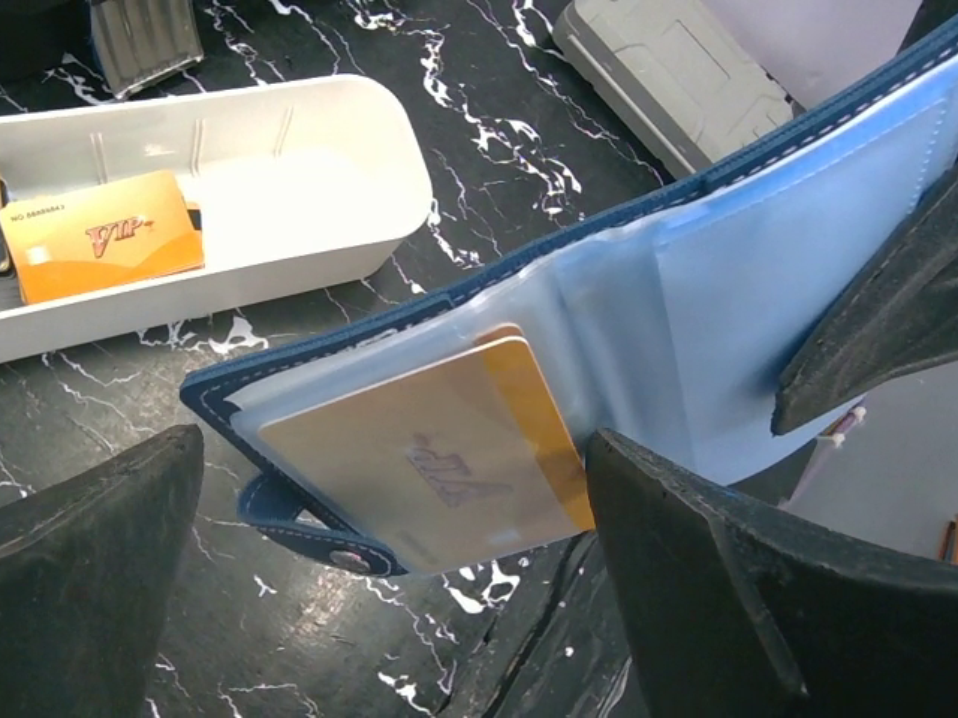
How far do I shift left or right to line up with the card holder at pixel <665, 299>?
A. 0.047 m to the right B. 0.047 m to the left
A

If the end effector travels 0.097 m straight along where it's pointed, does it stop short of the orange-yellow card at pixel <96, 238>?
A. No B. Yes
B

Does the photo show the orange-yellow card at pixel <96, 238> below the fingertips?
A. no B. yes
A

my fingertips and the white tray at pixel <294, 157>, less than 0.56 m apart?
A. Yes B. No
A

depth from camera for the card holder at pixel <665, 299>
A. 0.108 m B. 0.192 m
A

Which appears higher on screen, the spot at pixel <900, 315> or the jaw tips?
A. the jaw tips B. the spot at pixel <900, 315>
B

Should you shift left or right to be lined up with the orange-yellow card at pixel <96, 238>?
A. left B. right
A

